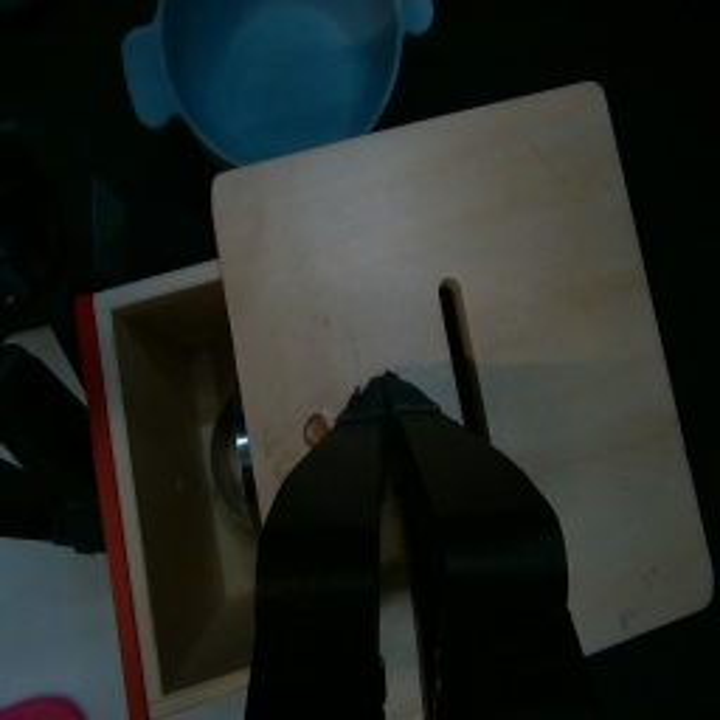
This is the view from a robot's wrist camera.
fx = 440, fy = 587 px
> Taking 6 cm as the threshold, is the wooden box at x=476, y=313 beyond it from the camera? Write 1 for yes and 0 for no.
1
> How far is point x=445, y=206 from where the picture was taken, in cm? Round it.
14 cm.
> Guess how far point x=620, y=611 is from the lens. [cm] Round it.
14 cm.
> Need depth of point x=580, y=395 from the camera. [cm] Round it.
15 cm.
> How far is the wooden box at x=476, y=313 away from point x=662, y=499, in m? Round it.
0.08 m.
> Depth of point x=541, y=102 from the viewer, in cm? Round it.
15 cm.
